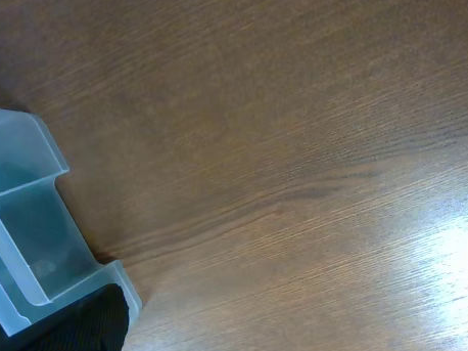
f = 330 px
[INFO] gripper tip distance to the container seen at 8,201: 11.4 inches
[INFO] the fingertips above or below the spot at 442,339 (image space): above
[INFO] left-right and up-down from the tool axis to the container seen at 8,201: 9.0 inches left, then 2.2 inches down
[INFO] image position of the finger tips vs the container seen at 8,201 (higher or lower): lower
